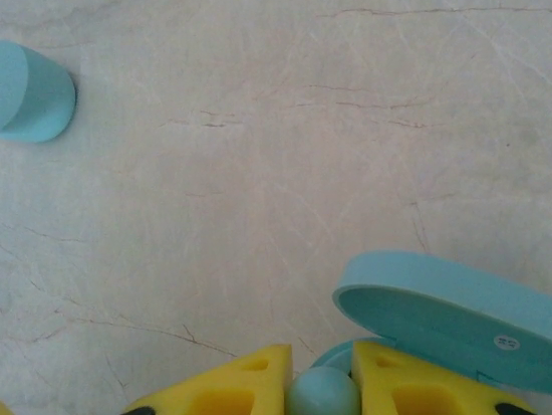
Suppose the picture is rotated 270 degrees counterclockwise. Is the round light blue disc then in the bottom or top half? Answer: Top.
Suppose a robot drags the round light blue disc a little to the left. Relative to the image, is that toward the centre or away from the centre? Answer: Away from the centre.
